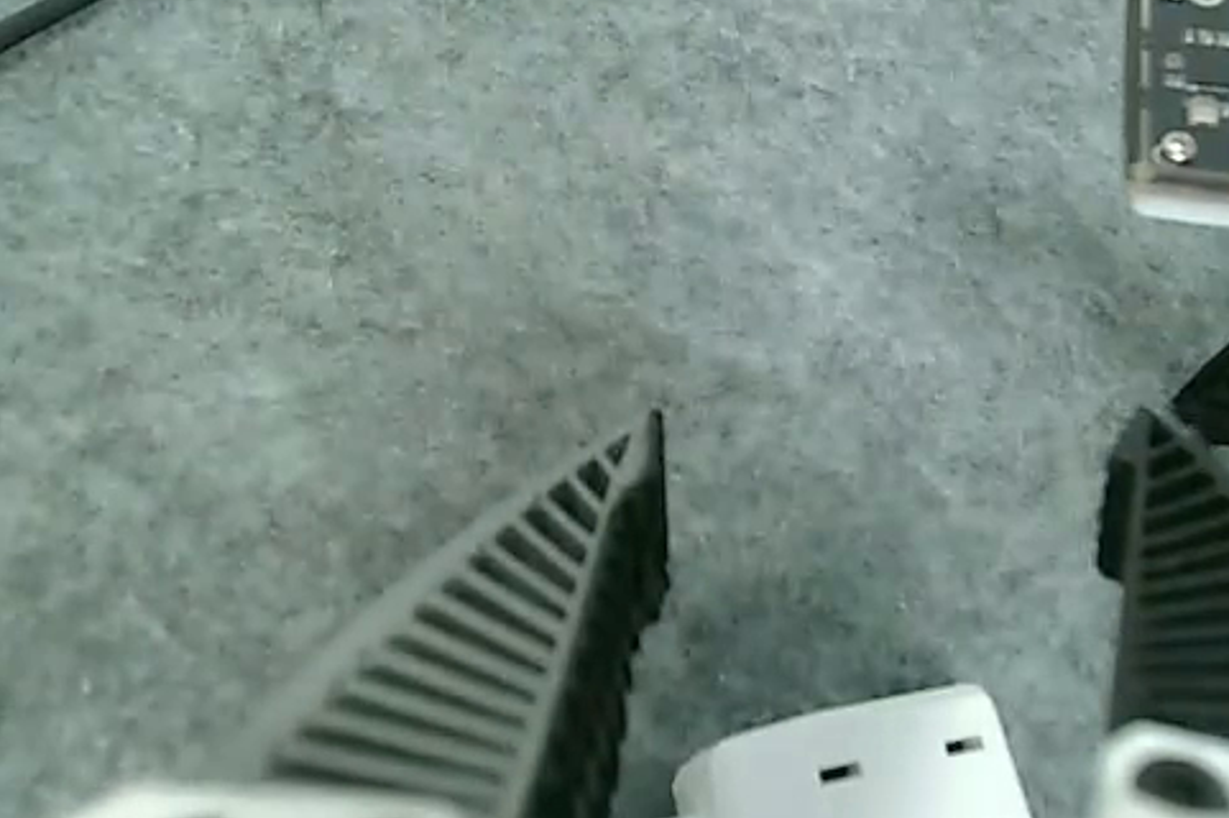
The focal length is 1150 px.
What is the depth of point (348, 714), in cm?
8.0
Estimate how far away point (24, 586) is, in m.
0.154
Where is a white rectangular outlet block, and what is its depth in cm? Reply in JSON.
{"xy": [841, 796], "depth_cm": 16.1}
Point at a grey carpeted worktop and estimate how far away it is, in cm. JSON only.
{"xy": [818, 144], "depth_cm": 25.8}
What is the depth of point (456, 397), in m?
0.191
